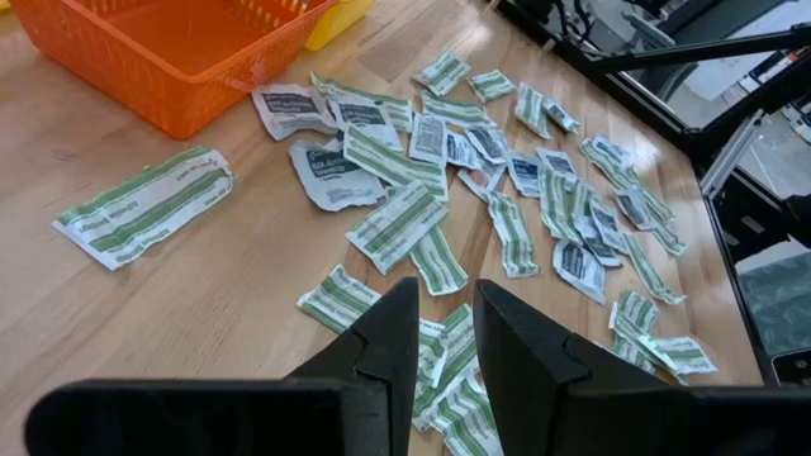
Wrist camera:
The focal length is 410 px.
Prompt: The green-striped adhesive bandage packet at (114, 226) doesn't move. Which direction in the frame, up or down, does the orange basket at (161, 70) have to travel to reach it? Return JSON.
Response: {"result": "down"}

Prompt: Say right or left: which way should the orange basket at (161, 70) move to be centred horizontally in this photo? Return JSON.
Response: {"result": "right"}

